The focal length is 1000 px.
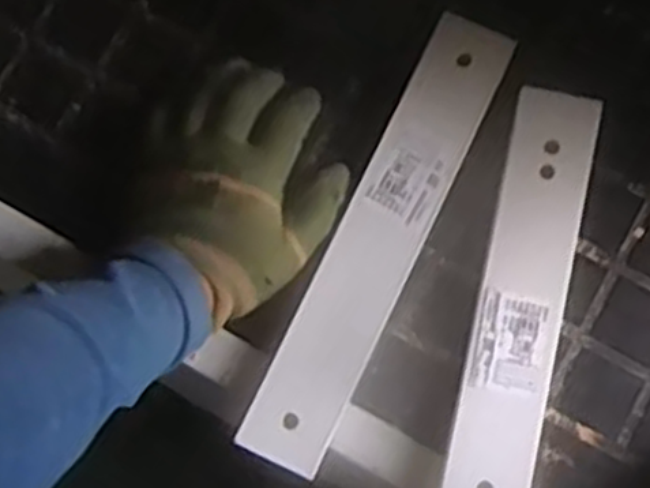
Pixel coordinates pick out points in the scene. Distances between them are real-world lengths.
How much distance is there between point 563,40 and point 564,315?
0.595 ft

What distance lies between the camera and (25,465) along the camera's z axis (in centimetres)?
42.7

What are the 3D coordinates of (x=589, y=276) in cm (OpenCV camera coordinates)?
(16.2, 2.0, 60.5)

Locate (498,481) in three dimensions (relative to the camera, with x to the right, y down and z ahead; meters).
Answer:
(0.100, 0.137, 0.571)

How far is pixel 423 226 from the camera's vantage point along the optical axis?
605 mm

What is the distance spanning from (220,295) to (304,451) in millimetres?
106

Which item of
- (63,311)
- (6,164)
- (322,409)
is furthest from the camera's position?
(6,164)

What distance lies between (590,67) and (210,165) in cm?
25.3

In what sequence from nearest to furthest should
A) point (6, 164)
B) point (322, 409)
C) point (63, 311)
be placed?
point (63, 311)
point (322, 409)
point (6, 164)

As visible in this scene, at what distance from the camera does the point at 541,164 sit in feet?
2.00

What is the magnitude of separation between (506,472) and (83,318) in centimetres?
25.3

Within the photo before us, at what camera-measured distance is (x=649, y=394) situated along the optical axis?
0.59 meters

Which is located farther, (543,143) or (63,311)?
(543,143)

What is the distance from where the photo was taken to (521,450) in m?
0.57

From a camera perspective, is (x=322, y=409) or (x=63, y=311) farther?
(x=322, y=409)

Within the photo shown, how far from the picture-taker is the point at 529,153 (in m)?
0.61

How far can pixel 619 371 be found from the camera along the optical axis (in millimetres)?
598

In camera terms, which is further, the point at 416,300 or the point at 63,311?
the point at 416,300

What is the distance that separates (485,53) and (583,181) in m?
0.10

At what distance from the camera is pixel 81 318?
493 mm

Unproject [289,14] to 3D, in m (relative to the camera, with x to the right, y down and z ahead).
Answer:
(-0.023, -0.152, 0.662)

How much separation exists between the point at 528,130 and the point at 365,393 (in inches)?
7.48

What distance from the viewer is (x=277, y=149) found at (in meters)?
0.60
